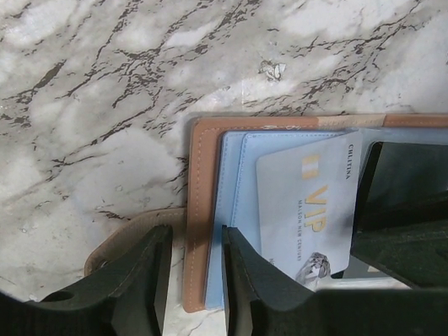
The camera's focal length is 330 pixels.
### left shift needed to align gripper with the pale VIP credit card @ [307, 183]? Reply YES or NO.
NO

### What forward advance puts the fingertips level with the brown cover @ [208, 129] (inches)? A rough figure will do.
Around 1 in

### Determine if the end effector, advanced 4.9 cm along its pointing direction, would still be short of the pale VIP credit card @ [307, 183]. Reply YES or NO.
NO

